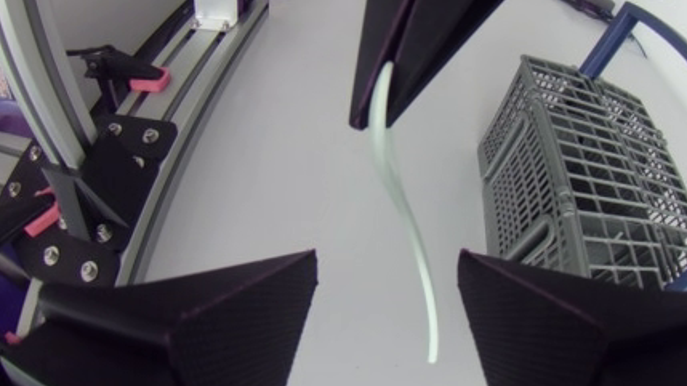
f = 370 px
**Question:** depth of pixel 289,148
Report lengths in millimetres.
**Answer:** 336 millimetres.

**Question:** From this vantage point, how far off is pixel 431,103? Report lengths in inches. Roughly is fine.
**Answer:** 16 inches.

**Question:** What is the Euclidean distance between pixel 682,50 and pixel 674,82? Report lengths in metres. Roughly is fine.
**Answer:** 0.73 metres.

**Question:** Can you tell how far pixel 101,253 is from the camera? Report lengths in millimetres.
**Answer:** 206 millimetres.

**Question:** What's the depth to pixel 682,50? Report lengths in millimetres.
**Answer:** 140 millimetres.

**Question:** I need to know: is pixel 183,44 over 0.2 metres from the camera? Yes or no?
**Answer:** Yes.

